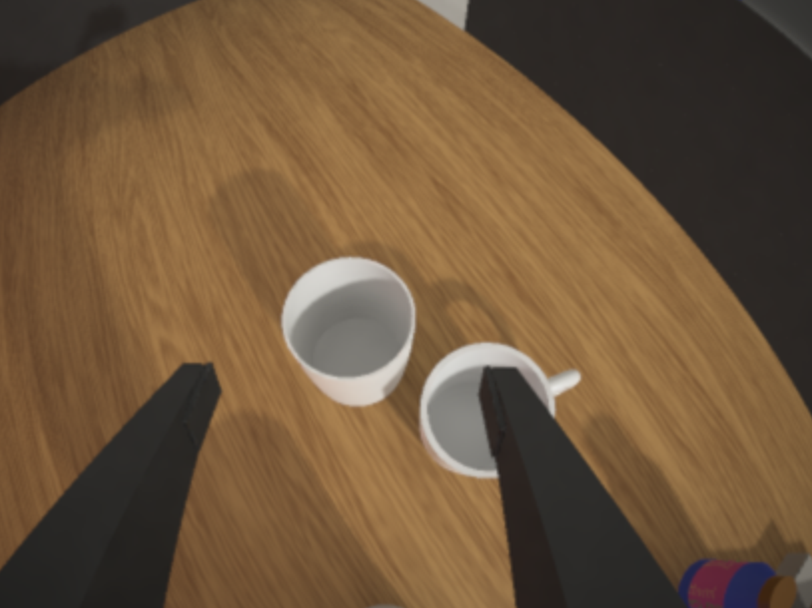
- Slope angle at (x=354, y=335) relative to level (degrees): 0
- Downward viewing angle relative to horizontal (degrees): 65
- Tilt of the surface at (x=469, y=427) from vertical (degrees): 90
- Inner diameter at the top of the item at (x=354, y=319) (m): 0.073
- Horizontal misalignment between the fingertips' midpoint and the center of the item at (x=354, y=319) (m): 0.068
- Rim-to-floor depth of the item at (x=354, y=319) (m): 0.084
